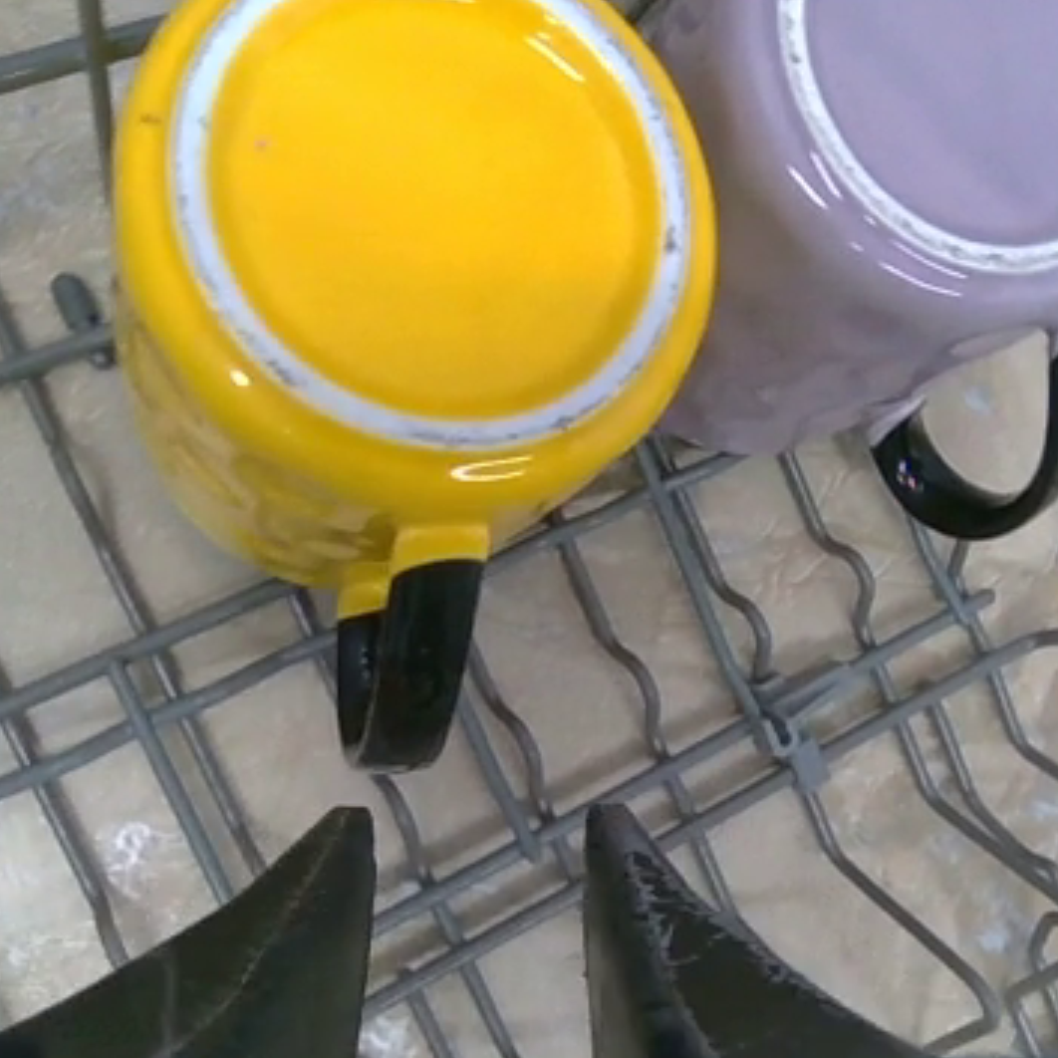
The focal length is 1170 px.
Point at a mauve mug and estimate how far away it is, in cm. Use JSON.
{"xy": [925, 88], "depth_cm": 17.5}
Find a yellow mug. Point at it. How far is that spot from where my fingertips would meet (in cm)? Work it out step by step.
Where the fingertips would meet: at (479, 831), depth ~ 14.8 cm
Yellow mug: at (413, 189), depth ~ 15.1 cm
Forward = object depth - fingertip depth = 15.1 - 14.8 = 0.3 cm
Right of the fingertips ~ -0.9 cm
Down from the fingertips ~ -8.3 cm
Total distance = sqrt(forward**2 + right**2 + down**2) = sqrt(0.3**2 + (-0.9)**2 + (-8.3)**2) = 8.4 cm
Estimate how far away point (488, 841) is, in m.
0.246
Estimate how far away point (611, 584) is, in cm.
25.6
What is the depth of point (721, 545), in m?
0.264
